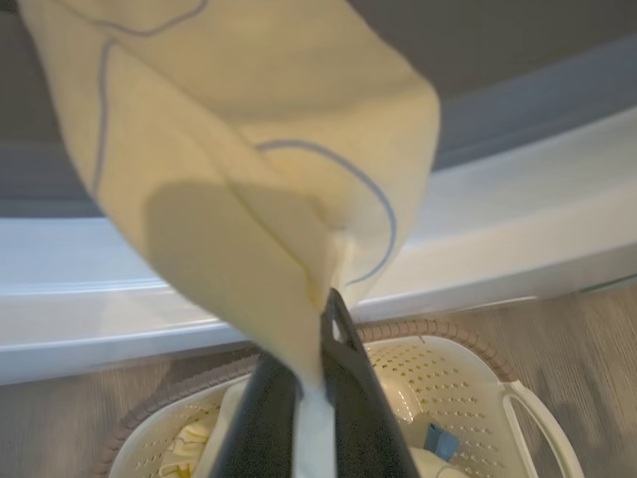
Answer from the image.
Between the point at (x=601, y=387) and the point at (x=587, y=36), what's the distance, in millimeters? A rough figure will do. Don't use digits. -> Four hundred ninety-one millimetres.
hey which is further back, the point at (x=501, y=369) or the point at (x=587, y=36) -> The point at (x=501, y=369).
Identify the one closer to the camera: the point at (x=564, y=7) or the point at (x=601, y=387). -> The point at (x=564, y=7).
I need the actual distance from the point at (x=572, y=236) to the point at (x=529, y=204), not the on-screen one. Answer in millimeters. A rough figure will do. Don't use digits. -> Twenty-six millimetres.
